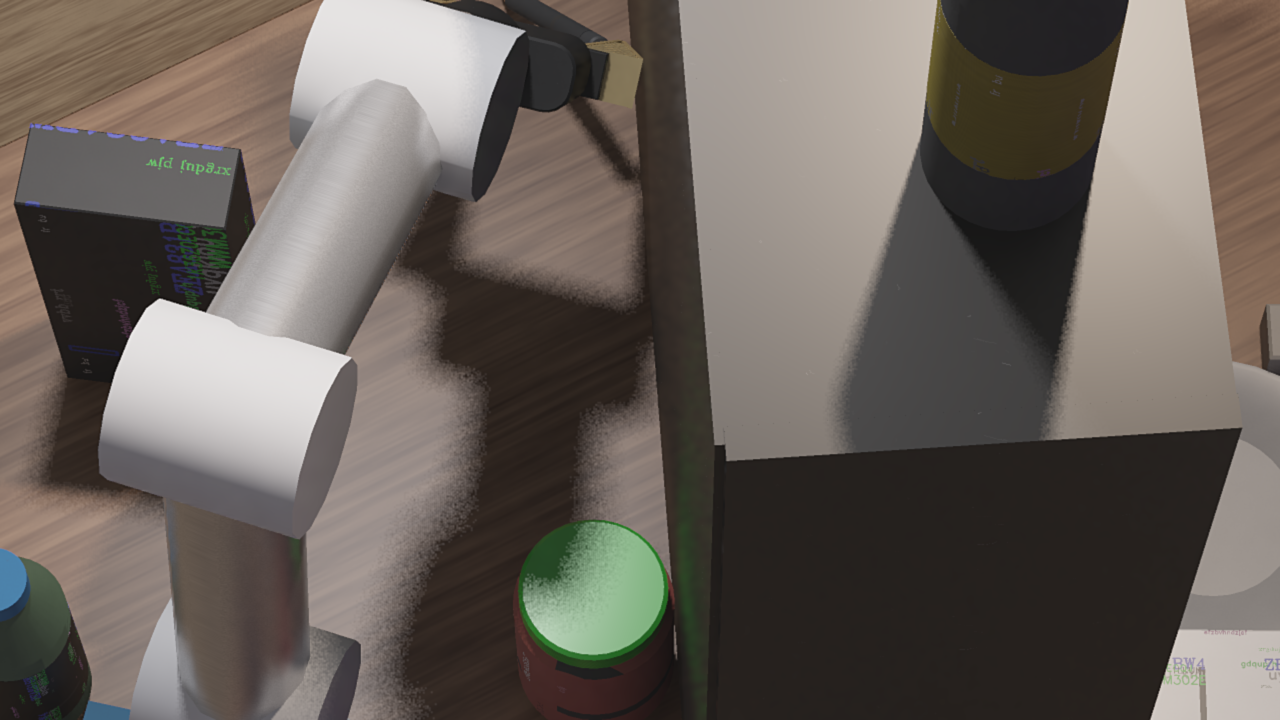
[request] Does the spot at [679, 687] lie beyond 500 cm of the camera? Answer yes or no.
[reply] No.
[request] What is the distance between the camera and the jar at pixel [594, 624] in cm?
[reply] Approximately 199 cm.
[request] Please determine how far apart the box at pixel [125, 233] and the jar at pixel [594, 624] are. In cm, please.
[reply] It comes to 27 cm.
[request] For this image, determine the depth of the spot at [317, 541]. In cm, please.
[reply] That's 211 cm.
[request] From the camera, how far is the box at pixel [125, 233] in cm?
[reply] Its depth is about 198 cm.
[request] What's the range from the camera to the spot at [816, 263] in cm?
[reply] Depth: 150 cm.
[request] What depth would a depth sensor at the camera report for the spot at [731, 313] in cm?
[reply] 149 cm or so.
